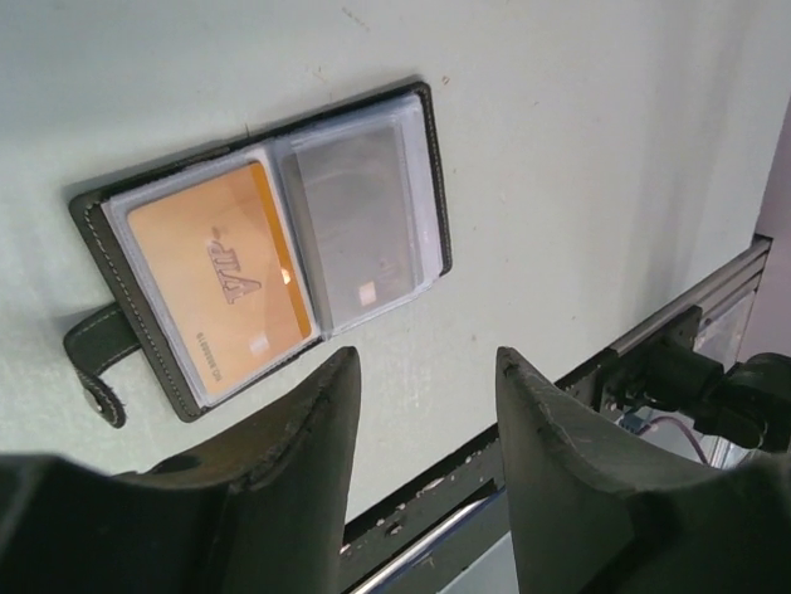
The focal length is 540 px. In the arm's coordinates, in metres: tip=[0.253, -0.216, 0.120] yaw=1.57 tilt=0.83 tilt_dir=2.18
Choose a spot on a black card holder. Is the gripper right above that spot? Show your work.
Black card holder: at (120, 330)
Spot straight below the gripper: (254, 256)
Gap right in the picture ≈ -0.054 m
Gap up in the picture ≈ -0.017 m
Picture right, in the arm's axes = (cos(yaw), sin(yaw)) = (cos(1.57), sin(1.57)) = (0.001, 1.000)
Picture up, in the arm's axes = (-sin(yaw), cos(yaw)) = (-1.000, 0.001)
Move = gap right × picture right + gap up × picture up = -0.054 × (0.001, 1.000) + (-0.017) × (-1.000, 0.001) = (0.017, -0.054) m
Goal = tip + move = (0.253, -0.216) + (0.017, -0.054) = (0.270, -0.270) m
Length of the move = √(0.017² + (-0.054)²) = 0.057 m
Lined up (within 0.02 m)? 0.057 ≥ 0.02, so no
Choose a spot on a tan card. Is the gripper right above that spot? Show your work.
Tan card: at (208, 234)
Spot straight below the gripper: (254, 256)
Gap right in the picture ≈ -0.017 m
Gap up in the picture ≈ 0.014 m
Picture right, in the arm's axes = (cos(yaw), sin(yaw)) = (cos(1.57), sin(1.57)) = (0.001, 1.000)
Picture up, in the arm's axes = (-sin(yaw), cos(yaw)) = (-1.000, 0.001)
Move = gap right × picture right + gap up × picture up = -0.017 × (0.001, 1.000) + 0.014 × (-1.000, 0.001) = (-0.014, -0.017) m
Goal = tip + move = (0.253, -0.216) + (-0.014, -0.017) = (0.239, -0.233) m
Length of the move = √((-0.014)² + (-0.017)²) = 0.022 m
Lined up (within 0.02 m)? 0.022 ≥ 0.02, so no
